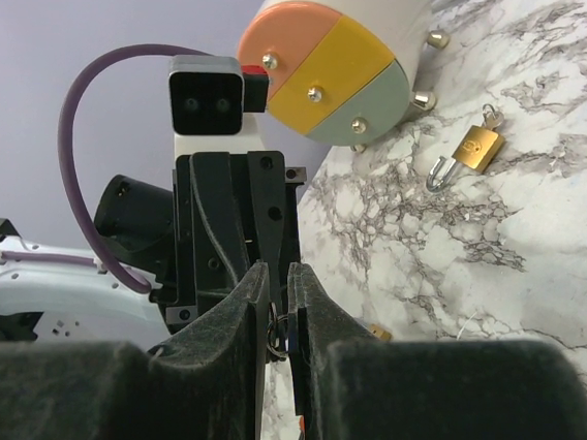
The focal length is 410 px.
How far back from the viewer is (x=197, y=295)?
214 mm

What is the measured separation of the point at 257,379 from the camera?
0.096m

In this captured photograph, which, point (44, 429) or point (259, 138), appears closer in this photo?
point (44, 429)

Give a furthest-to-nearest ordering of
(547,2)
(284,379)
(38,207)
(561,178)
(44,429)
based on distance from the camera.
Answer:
(38,207)
(284,379)
(547,2)
(561,178)
(44,429)

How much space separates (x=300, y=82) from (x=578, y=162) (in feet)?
1.153

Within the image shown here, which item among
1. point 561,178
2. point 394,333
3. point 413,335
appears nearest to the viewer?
point 561,178

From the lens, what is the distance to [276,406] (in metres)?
0.531

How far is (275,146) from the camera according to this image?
829mm

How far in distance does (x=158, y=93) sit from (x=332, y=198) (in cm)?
37.6

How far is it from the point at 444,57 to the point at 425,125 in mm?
125

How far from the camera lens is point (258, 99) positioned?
0.812 feet

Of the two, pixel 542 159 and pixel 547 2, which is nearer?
pixel 542 159

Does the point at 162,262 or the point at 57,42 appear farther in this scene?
the point at 57,42

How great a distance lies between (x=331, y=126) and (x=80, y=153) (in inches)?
18.50

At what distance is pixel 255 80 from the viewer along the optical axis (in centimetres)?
23.9

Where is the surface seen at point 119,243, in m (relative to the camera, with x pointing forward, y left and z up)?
(0.295, 0.126, -0.017)

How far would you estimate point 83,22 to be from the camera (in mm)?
694

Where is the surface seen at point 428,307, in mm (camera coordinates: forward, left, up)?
(377, -126, -81)

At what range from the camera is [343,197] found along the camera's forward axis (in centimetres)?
65.4

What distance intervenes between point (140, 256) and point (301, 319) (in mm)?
240

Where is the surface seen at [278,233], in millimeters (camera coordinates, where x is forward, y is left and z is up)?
(203, 7, -7)

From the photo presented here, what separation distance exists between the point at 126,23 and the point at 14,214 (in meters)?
0.403

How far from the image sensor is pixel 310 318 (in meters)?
0.091
